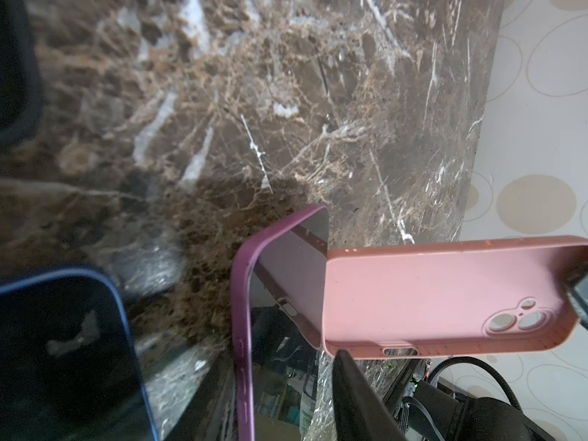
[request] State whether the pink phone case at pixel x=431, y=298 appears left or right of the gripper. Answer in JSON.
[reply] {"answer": "right"}
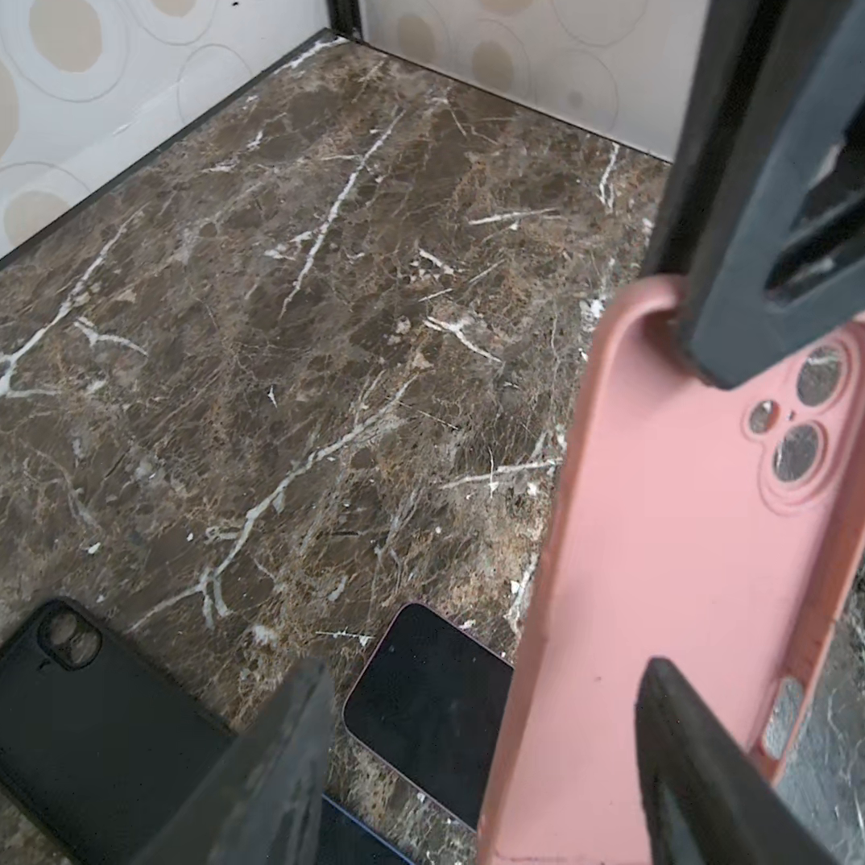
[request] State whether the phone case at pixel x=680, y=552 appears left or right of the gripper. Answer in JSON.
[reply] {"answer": "right"}
